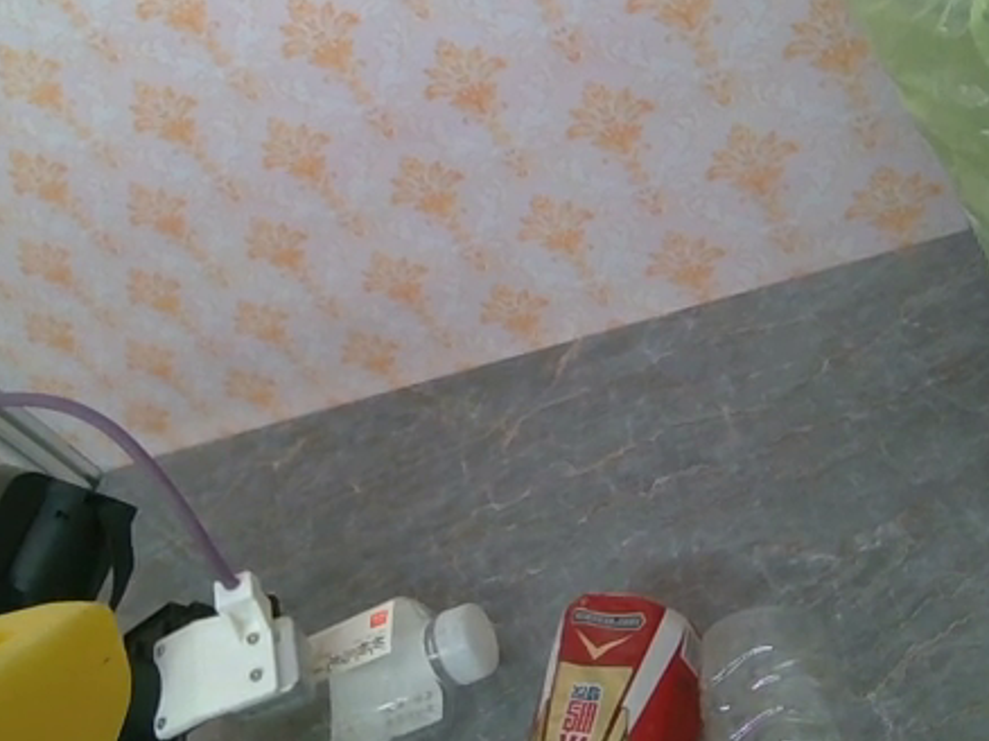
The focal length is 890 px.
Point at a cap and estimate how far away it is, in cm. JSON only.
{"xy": [464, 635], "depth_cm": 48.9}
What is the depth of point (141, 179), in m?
0.66
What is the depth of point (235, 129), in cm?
61.1
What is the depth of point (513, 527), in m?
0.57
